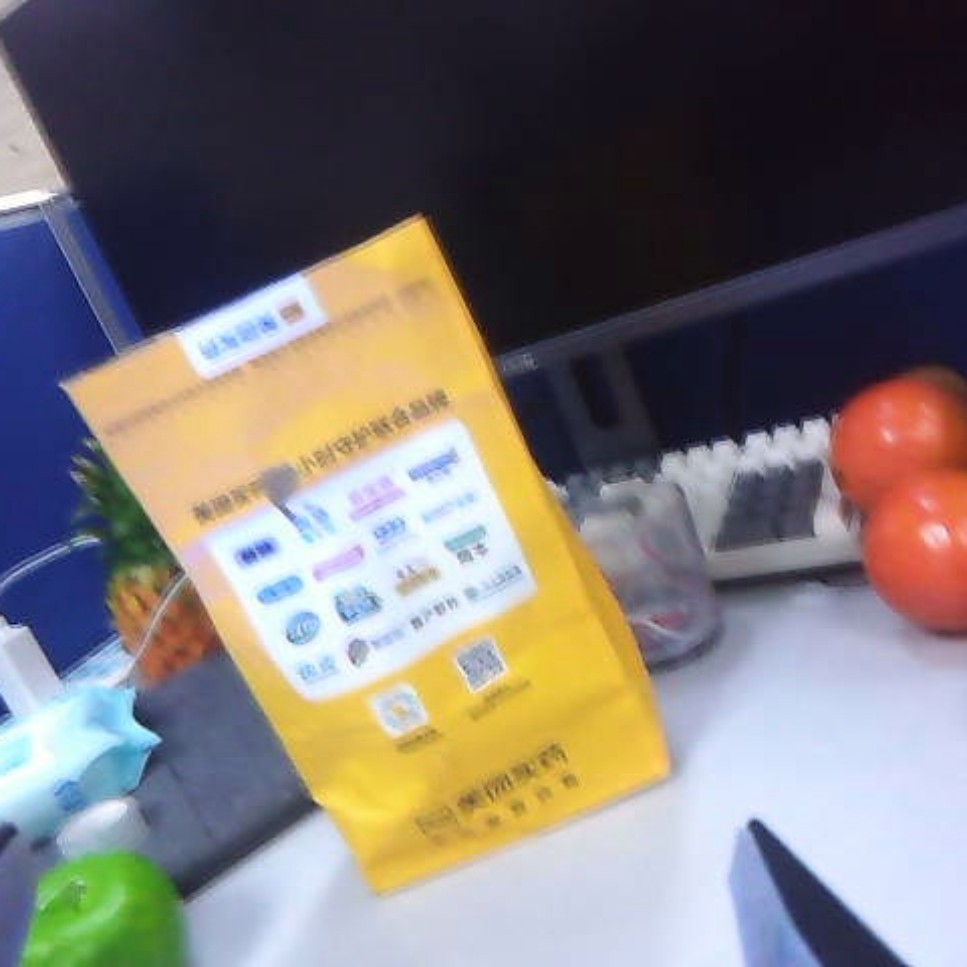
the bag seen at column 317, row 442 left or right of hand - left
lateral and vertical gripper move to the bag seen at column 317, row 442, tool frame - left: 0.057 m / down: 0.097 m
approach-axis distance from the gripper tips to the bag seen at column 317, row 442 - 0.258 m
